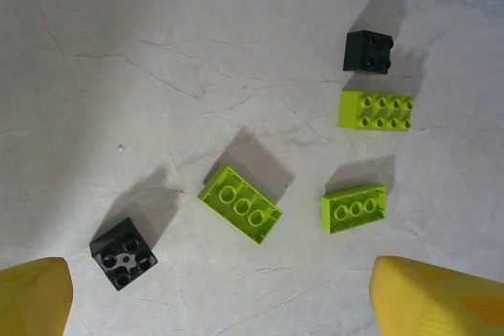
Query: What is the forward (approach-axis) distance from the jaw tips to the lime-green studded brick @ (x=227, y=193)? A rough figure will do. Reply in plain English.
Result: Looking down the gripper's axis, the fingertips are behind the lime-green studded brick @ (x=227, y=193) by 0.16 m.
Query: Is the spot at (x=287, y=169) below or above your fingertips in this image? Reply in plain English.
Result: In the image, the spot at (x=287, y=169) is above the fingertips.
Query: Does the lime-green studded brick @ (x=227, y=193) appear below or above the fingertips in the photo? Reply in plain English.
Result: The lime-green studded brick @ (x=227, y=193) appears above the fingertips in the photo.
